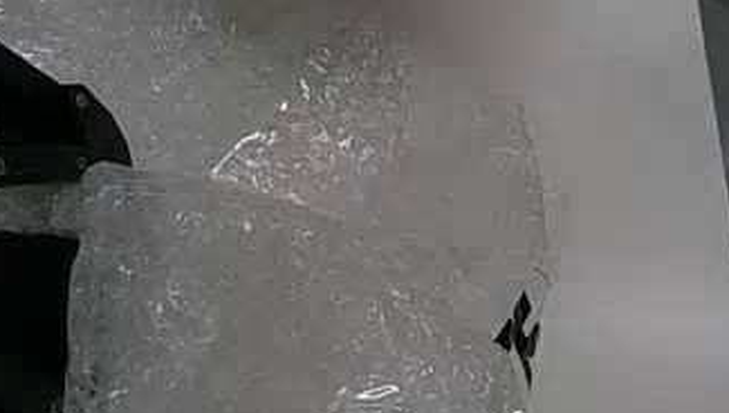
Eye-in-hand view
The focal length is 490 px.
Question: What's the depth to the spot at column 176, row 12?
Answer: About 0.245 meters from the camera.

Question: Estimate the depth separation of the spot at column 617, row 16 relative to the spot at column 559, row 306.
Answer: Looks like 0.108 meters.

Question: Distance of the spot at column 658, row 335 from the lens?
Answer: Looks like 0.294 meters.

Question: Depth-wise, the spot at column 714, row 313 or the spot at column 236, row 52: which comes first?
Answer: Looks like the spot at column 236, row 52.

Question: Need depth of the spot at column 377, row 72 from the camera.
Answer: Depth: 0.272 meters.

